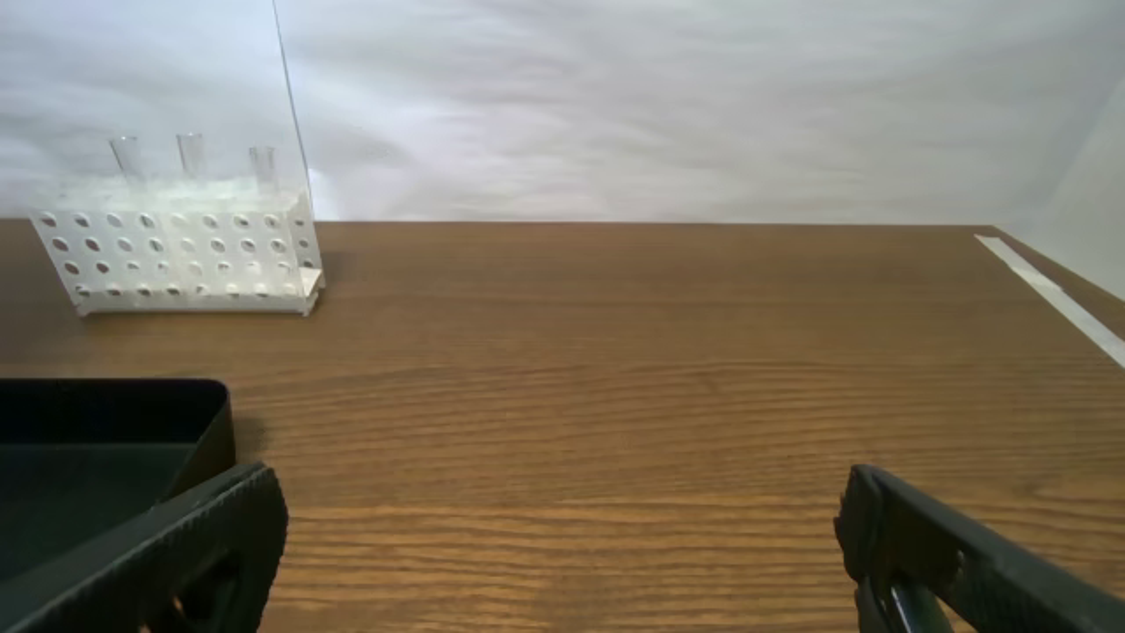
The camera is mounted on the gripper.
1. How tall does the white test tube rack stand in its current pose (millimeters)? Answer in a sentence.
Its top is 90 millimetres up.
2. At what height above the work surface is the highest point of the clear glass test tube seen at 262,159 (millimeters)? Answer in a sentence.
Its top is 108 millimetres up.
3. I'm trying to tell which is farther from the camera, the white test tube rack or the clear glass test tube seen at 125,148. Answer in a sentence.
The clear glass test tube is the more distant one.
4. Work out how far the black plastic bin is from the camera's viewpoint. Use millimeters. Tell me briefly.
Somewhere near 318 millimetres.
